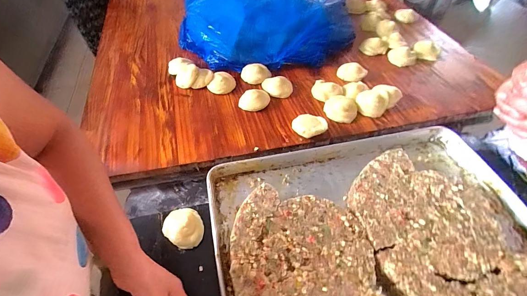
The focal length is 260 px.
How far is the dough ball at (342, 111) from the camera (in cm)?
68.7
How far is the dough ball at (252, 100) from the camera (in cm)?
71.7
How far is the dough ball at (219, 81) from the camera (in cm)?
78.0
